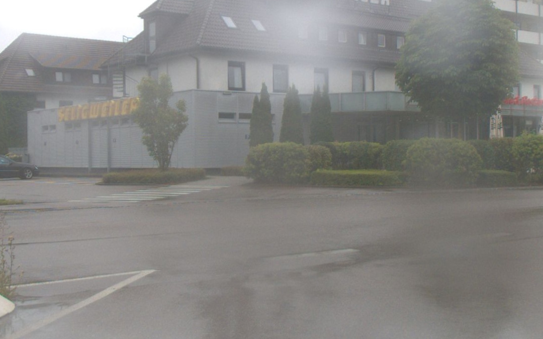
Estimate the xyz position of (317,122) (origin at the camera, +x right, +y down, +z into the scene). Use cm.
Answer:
(225, -218, 3892)

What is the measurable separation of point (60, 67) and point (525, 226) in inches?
2499

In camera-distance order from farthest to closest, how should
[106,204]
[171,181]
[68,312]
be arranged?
1. [171,181]
2. [106,204]
3. [68,312]

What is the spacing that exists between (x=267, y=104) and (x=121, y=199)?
13.6 meters

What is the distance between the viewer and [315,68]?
4899cm

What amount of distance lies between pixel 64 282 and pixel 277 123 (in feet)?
105

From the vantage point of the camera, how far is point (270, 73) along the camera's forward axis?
46684 millimetres

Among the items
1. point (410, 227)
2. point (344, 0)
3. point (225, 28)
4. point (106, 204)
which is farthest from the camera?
point (344, 0)

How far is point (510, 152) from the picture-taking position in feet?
100

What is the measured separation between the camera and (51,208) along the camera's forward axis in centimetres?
2128

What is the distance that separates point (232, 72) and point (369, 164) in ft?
58.9

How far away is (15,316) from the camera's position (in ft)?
23.5

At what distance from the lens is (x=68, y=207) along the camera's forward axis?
21247 mm

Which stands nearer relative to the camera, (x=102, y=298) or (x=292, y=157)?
(x=102, y=298)

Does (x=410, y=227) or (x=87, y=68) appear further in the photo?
(x=87, y=68)

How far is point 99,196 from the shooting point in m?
25.5

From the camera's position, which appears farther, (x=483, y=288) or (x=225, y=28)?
(x=225, y=28)

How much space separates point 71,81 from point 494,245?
6549cm

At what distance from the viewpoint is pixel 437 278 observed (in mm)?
8868

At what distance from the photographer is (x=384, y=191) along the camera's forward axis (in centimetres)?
2550

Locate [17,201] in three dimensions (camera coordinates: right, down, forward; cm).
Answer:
(-768, 92, 2416)

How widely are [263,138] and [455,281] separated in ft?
90.9

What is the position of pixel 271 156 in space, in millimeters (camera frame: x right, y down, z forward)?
(-8, -467, 29324)
